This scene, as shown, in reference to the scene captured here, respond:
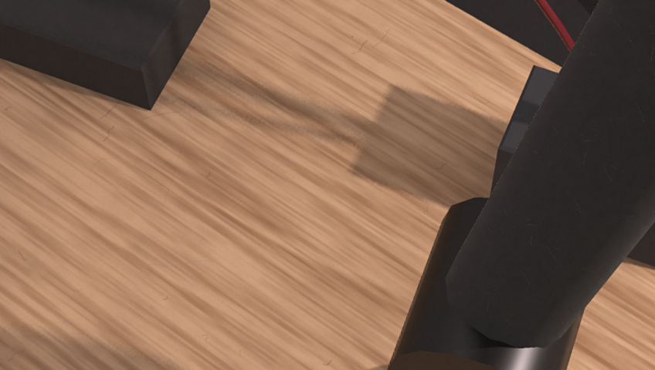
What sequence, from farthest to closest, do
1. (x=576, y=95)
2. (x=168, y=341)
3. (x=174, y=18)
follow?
(x=174, y=18)
(x=168, y=341)
(x=576, y=95)

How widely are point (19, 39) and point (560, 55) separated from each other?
115.6 cm

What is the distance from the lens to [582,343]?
85.7cm

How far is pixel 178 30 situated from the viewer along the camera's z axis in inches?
37.16

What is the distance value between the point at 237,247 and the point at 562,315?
0.334m

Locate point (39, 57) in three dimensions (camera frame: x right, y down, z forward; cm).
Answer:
(-19.2, -8.5, 94.7)

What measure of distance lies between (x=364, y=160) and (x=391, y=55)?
0.284 ft

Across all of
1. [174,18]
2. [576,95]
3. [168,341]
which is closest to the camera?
[576,95]

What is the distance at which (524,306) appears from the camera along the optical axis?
0.590m

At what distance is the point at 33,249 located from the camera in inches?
35.20

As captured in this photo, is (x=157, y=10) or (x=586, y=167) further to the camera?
(x=157, y=10)

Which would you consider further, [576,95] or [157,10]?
[157,10]

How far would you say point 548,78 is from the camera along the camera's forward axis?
0.867m

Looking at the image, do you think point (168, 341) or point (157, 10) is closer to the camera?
point (168, 341)

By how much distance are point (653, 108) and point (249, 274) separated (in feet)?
1.528

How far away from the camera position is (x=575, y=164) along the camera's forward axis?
497mm

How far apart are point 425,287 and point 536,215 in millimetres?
134

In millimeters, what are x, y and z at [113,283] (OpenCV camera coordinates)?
(-132, 61, 881)

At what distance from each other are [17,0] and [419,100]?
10.78 inches

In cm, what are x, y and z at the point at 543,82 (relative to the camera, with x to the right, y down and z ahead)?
(13.1, -6.3, 86.6)

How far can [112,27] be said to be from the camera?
925 millimetres

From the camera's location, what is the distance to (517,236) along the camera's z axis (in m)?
0.554

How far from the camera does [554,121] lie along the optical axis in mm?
498
